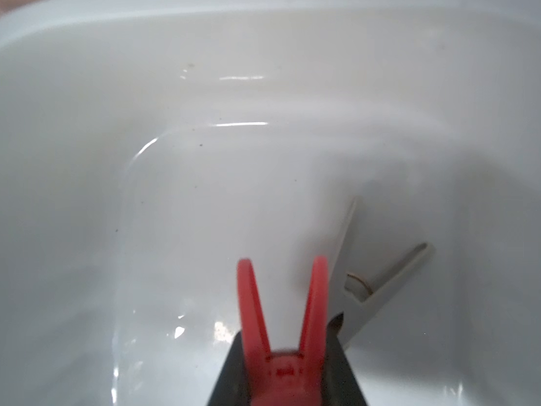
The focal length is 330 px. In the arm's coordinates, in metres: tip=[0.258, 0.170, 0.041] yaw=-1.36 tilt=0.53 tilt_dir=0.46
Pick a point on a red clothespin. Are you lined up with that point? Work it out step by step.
Red clothespin: at (284, 391)
Going straight down, the gripper lands at: (280, 343)
Offset right in the image ≈ 0.004 m
Offset up in the image ≈ 0.000 m
Image right, in the arm's axes = (cos(yaw), sin(yaw)) = (cos(-1.36), sin(-1.36)) = (0.209, -0.978)
Image up, in the arm's axes = (-sin(yaw), cos(yaw)) = (0.978, 0.209)
Move = offset right × image right + offset up × image up = 0.004 × (0.209, -0.978) + 0.000 × (0.978, 0.209) = (0.001, -0.004) m
New position = tip + move = (0.258, 0.170) + (0.001, -0.004) = (0.259, 0.166) m
Length of the move = √(0.001² + (-0.004)²) = 0.004 m
Lined up (within 0.02 m)? 0.004 < 0.02, so yes
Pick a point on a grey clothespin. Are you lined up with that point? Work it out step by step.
Grey clothespin: at (377, 283)
Going straight down, the gripper lands at: (280, 343)
Offset right in the image ≈ 0.031 m
Offset up in the image ≈ 0.010 m
Image right, in the arm's axes = (cos(yaw), sin(yaw)) = (cos(-1.36), sin(-1.36)) = (0.209, -0.978)
Image up, in the arm's axes = (-sin(yaw), cos(yaw)) = (0.978, 0.209)
Move = offset right × image right + offset up × image up = 0.031 × (0.209, -0.978) + 0.010 × (0.978, 0.209) = (0.016, -0.028) m
New position = tip + move = (0.258, 0.170) + (0.016, -0.028) = (0.274, 0.142) m
Length of the move = √(0.016² + (-0.028)²) = 0.032 m
Lined up (within 0.02 m)? 0.032 ≥ 0.02, so no
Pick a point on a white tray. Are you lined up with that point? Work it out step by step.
White tray: at (7, 105)
Going straight down, the gripper lands at: (280, 343)
Offset right in the image ≈ -0.060 m
Offset up in the image ≈ 0.060 m
Image right, in the arm's axes = (cos(yaw), sin(yaw)) = (cos(-1.36), sin(-1.36)) = (0.209, -0.978)
Image up, in the arm's axes = (-sin(yaw), cos(yaw)) = (0.978, 0.209)
Move = offset right × image right + offset up × image up = -0.060 × (0.209, -0.978) + 0.060 × (0.978, 0.209) = (0.046, 0.071) m
New position = tip + move = (0.258, 0.170) + (0.046, 0.071) = (0.304, 0.241) m
Length of the move = √(0.046² + 0.071²) = 0.085 m
Lined up (within 0.02 m)? 0.085 ≥ 0.02, so no
